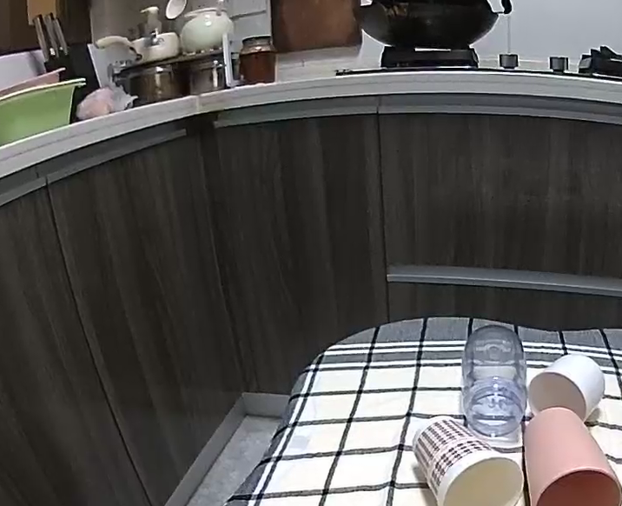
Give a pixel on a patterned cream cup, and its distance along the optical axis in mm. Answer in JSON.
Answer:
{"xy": [468, 473], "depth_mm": 365}

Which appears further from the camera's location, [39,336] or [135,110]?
[135,110]

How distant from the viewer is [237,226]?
117.2 cm

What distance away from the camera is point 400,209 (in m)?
1.043

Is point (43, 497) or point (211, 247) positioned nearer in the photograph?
point (43, 497)

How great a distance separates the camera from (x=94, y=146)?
0.824m

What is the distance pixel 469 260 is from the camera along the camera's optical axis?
1.031 metres

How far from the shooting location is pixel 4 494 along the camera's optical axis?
606 mm

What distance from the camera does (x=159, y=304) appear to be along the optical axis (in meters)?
1.003

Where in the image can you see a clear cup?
[494, 380]

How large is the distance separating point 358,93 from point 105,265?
21.09 inches

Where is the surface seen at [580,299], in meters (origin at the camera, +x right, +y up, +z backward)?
(0.531, -0.075, -0.964)

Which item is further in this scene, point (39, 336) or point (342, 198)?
point (342, 198)

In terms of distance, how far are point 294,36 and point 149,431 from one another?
3.832ft

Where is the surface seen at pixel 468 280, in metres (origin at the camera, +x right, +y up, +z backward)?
(0.313, -0.050, -1.037)

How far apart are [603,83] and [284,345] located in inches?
34.73

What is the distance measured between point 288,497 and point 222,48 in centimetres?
131.0

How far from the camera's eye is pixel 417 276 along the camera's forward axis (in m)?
1.072

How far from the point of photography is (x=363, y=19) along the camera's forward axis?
3.844ft

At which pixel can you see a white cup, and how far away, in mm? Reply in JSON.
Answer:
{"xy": [565, 386], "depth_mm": 459}

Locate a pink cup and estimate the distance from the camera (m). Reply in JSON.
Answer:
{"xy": [568, 473], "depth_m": 0.330}

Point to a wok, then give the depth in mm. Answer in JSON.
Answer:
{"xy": [429, 8], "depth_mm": 1045}
